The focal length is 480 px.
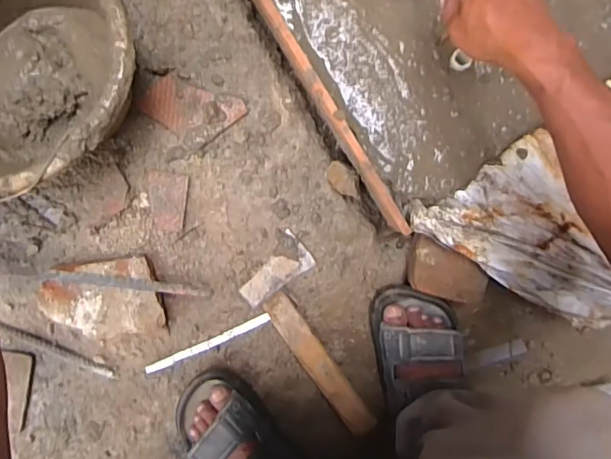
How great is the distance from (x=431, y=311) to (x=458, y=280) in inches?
2.46

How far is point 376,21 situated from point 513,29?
206 millimetres

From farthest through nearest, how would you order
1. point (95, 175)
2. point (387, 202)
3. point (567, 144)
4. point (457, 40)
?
1. point (95, 175)
2. point (387, 202)
3. point (457, 40)
4. point (567, 144)

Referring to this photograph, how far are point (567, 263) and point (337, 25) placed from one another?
0.379m

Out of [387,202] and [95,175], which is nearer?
[387,202]

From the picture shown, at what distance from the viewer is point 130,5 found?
0.576 m

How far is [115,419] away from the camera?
64.3 cm

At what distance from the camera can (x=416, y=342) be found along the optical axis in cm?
59.6

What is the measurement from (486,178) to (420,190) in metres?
0.080

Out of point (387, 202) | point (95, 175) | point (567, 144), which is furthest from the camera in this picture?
point (95, 175)

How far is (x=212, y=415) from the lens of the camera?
615mm

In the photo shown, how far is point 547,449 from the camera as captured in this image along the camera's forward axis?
27.0 cm

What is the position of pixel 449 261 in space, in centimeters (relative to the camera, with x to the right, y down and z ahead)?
(17.7, 3.9, 59.3)

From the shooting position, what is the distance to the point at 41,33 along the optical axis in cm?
55.8

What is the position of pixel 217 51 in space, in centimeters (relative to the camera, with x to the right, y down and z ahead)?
(-10.7, -21.7, 58.8)

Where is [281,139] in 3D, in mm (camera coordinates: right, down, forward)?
(-30, -113, 605)

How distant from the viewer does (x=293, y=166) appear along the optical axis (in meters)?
0.615

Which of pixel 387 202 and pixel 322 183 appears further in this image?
pixel 322 183

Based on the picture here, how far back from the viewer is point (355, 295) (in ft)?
2.113

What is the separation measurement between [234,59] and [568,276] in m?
0.473

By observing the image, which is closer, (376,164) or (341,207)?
(376,164)

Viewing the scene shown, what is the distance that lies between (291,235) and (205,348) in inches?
7.44

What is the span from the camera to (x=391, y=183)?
574 millimetres
